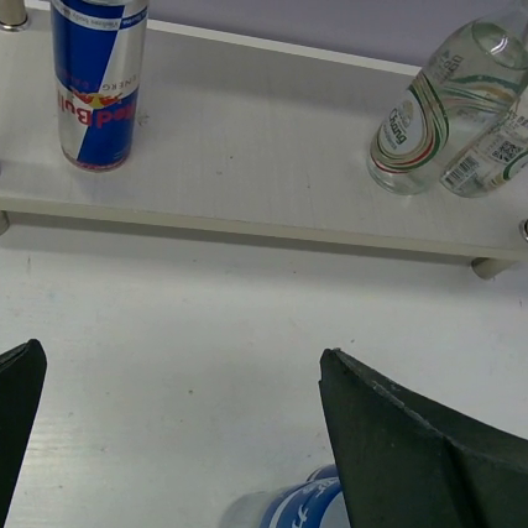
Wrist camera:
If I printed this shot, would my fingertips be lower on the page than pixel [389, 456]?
No
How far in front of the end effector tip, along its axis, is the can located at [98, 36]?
18.7 centimetres
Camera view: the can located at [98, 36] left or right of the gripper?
Left
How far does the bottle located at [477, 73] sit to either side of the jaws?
Right 18.2 centimetres
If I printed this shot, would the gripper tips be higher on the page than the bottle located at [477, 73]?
No
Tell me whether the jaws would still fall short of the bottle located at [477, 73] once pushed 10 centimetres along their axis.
Yes
